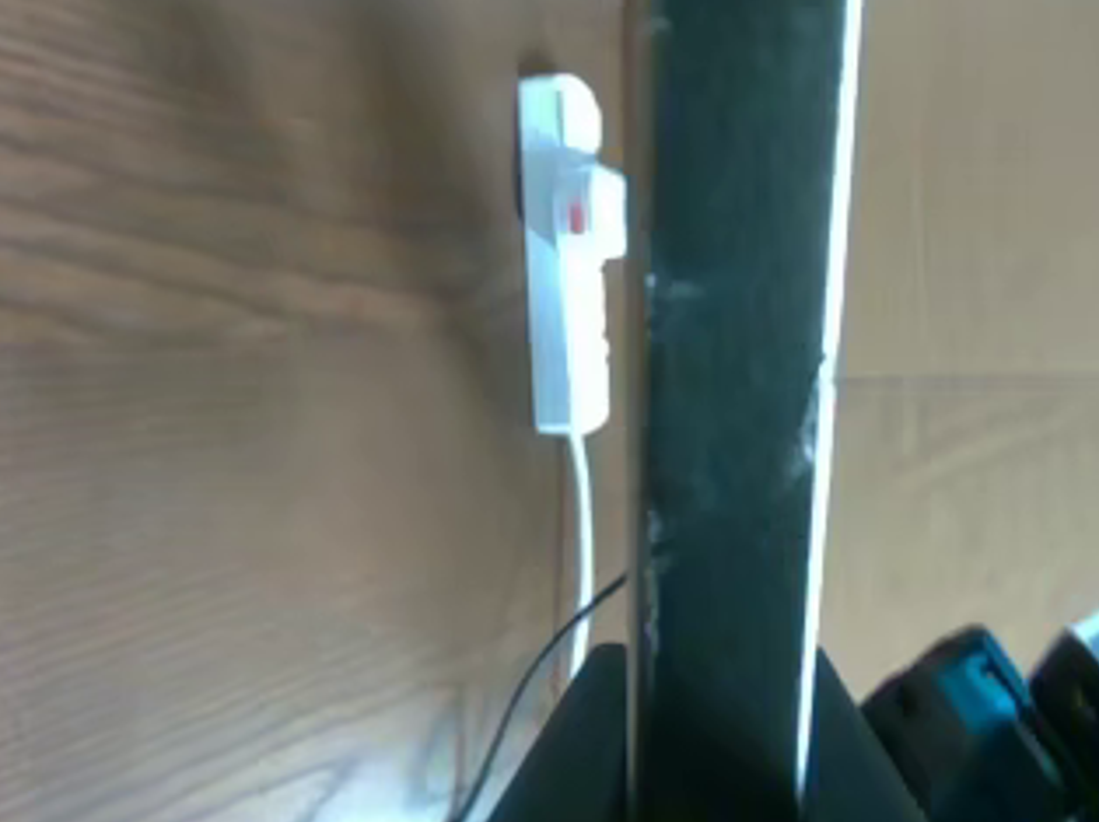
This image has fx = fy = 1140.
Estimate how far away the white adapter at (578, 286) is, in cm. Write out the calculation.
Real size ≈ 20.7 cm
Edges: (566, 74), (587, 430)
Apparent size = sqrt((587 - 566)^2 + (430 - 74)^2) = 357 px
Distance = focal length * real size / apparent size = 1140 * 20.7 / 357 = 66.1 cm
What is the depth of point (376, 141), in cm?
51.9
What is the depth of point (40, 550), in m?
0.34
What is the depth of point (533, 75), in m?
0.68
